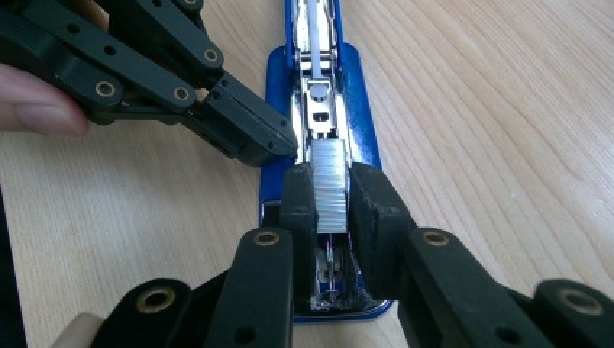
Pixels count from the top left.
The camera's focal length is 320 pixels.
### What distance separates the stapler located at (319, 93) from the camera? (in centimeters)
13.0 cm or so.

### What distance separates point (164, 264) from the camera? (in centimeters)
14.1 cm or so.

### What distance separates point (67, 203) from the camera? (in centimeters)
15.1 cm or so.

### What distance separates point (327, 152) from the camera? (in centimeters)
10.1 cm or so.

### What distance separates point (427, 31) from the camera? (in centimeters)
18.0 cm or so.

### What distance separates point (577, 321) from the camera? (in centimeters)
4.8 cm or so.

